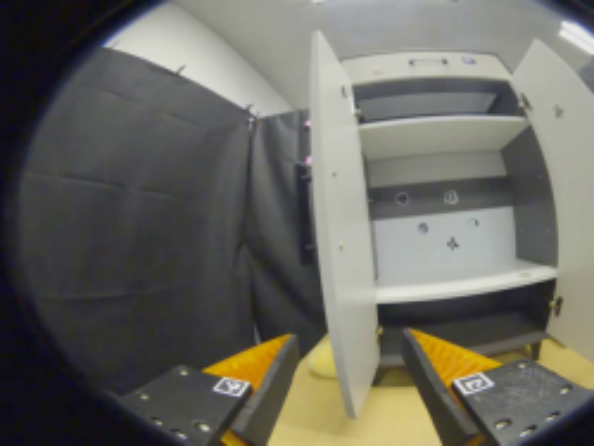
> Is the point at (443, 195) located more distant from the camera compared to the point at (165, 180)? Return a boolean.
False
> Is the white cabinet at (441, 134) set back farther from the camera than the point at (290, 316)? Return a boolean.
False
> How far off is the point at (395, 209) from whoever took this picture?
27.6 inches.
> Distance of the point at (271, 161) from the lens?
49.3 inches.
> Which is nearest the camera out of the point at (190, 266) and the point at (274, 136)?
The point at (190, 266).
